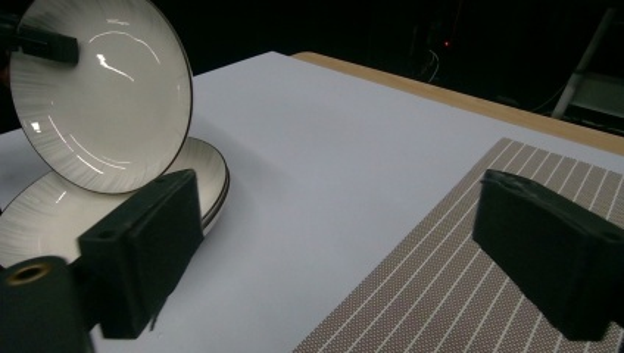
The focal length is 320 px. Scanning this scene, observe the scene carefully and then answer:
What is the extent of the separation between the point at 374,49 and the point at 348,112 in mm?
1315

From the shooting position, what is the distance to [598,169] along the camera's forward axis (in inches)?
12.73

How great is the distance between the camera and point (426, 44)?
1.767 metres

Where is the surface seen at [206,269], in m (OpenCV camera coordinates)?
(-0.081, 0.073, 0.247)

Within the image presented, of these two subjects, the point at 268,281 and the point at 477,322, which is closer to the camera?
the point at 477,322

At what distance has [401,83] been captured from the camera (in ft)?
1.846

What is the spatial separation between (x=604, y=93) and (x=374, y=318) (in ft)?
5.392

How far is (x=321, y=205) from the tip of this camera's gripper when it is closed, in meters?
0.190

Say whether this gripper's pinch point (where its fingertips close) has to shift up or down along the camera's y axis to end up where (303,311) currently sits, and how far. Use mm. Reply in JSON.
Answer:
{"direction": "down", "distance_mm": 85}

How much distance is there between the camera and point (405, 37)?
1.590 meters

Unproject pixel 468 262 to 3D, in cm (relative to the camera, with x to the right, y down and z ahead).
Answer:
(11.9, 6.6, 24.2)

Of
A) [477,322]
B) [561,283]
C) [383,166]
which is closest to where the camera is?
[561,283]

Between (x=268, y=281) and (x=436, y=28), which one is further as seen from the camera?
(x=436, y=28)

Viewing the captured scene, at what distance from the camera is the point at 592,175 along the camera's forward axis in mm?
317

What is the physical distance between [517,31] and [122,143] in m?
1.640

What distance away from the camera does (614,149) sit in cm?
37.5

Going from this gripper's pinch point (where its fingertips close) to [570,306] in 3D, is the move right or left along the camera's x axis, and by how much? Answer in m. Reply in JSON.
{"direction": "right", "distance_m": 0.043}

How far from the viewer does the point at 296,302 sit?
8.78 inches

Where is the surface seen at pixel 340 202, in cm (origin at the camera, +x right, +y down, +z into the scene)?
(2.8, 2.5, 30.2)

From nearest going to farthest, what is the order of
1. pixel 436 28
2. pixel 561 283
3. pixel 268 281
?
pixel 561 283 < pixel 268 281 < pixel 436 28

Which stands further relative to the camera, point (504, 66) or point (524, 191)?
point (504, 66)

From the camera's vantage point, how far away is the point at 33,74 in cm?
29.0

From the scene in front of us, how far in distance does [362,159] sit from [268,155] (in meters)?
0.107

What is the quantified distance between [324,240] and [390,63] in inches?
62.44

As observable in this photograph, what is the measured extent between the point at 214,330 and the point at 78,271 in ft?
0.565

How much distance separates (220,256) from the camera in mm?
256

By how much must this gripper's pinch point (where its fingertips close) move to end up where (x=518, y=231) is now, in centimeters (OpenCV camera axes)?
(4.2, 0.7, -3.4)
